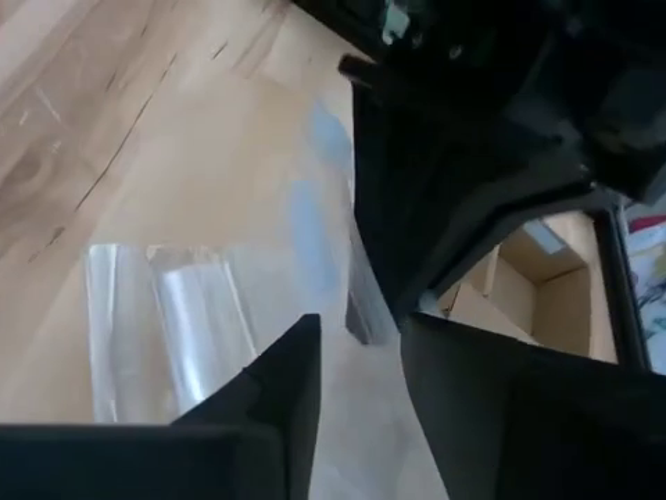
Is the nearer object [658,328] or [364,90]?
[364,90]

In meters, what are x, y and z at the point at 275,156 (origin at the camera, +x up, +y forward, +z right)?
(0.061, 0.295, -0.038)

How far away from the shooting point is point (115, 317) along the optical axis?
20.2 cm

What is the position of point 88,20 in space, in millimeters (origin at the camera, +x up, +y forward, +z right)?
(134, 256, -143)

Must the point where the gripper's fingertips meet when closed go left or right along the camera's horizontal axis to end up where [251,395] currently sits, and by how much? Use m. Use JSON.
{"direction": "left", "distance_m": 0.019}

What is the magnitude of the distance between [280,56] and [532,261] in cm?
26.5

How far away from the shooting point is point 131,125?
245 mm

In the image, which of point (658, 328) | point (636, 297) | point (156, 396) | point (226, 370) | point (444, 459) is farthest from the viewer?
point (658, 328)

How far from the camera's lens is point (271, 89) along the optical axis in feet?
1.039

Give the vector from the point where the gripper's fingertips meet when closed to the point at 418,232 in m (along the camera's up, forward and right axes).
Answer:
(0.024, 0.012, 0.016)

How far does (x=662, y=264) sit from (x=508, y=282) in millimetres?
1138

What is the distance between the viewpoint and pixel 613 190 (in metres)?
0.127

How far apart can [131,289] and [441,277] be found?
5.95 inches

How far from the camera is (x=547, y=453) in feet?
0.169

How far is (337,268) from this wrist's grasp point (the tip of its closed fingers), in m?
0.177

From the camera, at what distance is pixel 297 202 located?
29.0 cm

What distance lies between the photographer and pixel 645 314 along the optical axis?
1.211 m

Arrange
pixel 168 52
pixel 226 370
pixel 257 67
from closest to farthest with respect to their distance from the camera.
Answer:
pixel 226 370
pixel 168 52
pixel 257 67

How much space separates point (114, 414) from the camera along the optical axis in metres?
0.187

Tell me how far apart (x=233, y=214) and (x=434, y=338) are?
0.192 m

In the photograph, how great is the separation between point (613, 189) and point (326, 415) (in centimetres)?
17.7

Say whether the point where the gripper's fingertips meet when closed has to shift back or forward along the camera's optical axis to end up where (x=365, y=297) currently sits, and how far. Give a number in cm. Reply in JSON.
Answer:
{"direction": "forward", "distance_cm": 2.7}

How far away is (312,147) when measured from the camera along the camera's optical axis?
0.318 metres

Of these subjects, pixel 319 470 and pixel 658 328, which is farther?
pixel 658 328

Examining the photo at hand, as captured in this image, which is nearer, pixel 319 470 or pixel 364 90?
pixel 364 90

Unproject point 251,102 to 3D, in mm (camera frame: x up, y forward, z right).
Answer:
(100, 302, -55)

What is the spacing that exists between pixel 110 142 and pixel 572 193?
21.8 cm
